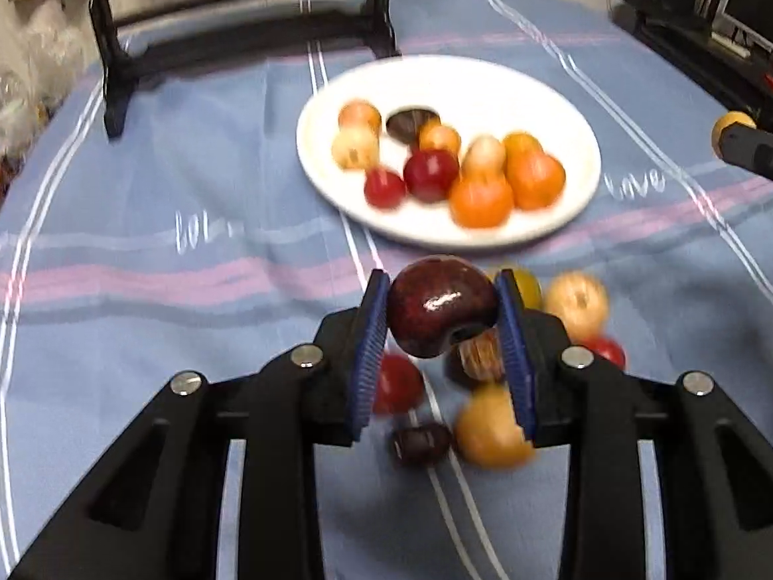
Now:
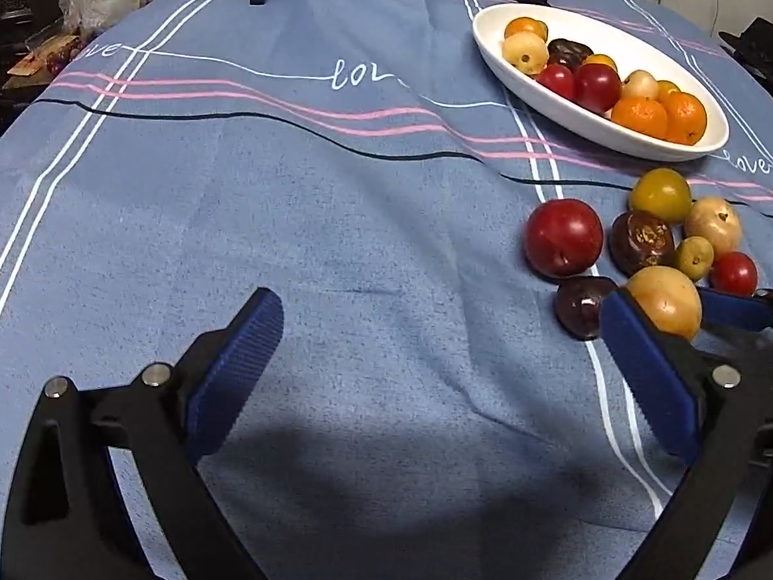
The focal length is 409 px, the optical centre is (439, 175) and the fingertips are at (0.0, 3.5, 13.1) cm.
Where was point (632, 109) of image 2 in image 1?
[468, 197]
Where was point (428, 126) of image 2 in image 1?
[257, 281]
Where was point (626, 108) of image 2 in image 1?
[462, 196]
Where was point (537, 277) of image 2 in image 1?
[374, 420]
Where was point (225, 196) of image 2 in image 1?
[114, 388]
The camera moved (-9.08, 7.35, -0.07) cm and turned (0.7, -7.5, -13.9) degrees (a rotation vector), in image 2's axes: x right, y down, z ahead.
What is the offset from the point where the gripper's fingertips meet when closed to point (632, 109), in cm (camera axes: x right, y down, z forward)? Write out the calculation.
Match in image 1: (468, 197)
Lens distortion: too large to triangulate
Depth by eye ≈ 26.8 cm
Right of the camera ≈ 13.9 cm
Down from the camera ≈ -4.8 cm
Offset = (right, down, depth) − fingertips = (13.9, -4.8, 26.8) − (0.0, 3.5, 13.1) = (13.9, -8.3, 13.7) cm
If I closed now, would that point be between the fingertips? no
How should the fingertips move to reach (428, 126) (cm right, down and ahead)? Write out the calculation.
Match in image 1: (257, 281)
Lens distortion: too large to triangulate
Depth by eye ≈ 24.8 cm
Right of the camera = (x − centre x) × depth / focal length = (428 − 439) × 24.8 / 409 = -0.7 cm
Down from the camera = (y − centre y) × depth / focal length = (126 − 175) × 24.8 / 409 = -3.0 cm
Offset = (right, down, depth) − fingertips = (-0.7, -3.0, 24.8) − (0.0, 3.5, 13.1) = (-0.7, -6.5, 11.7) cm
If I closed now, would that point be between the fingertips? no
